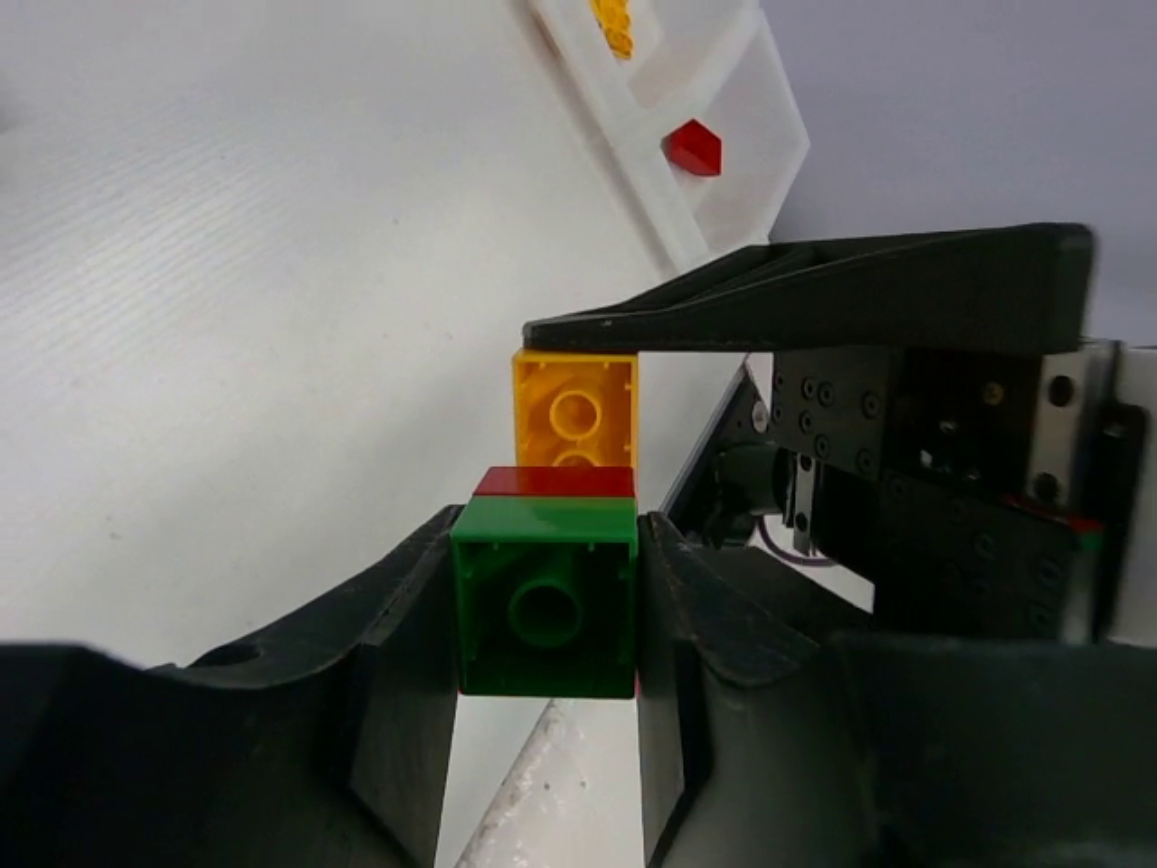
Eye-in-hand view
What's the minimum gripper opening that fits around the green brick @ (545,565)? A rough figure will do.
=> 3 cm
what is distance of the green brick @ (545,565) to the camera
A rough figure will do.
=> 12 cm
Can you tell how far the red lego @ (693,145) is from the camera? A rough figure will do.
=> 55 cm
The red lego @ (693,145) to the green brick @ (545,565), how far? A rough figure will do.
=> 50 cm
